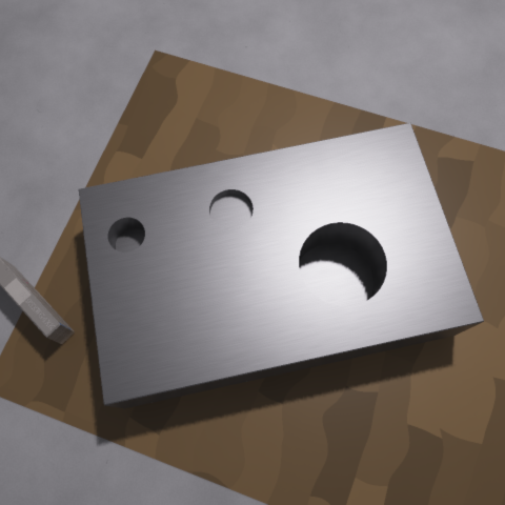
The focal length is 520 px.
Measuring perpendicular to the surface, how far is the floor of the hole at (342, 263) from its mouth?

36 millimeters

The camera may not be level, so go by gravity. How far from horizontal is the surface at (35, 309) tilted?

1 degree

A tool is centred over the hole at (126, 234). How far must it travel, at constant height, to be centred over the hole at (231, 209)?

61 millimeters

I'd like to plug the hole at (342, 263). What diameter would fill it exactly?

49 millimeters

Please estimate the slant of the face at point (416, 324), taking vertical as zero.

90 degrees

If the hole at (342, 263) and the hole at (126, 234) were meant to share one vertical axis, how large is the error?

122 millimeters

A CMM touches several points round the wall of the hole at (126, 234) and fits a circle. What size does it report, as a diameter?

21 millimeters

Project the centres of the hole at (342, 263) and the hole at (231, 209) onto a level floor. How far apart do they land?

70 millimeters

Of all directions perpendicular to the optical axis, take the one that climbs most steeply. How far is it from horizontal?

19 degrees

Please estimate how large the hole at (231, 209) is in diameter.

25 millimeters

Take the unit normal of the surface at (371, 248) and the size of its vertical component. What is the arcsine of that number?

0 degrees

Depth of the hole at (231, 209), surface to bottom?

7 millimeters

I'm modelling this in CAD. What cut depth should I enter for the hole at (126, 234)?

17 millimeters

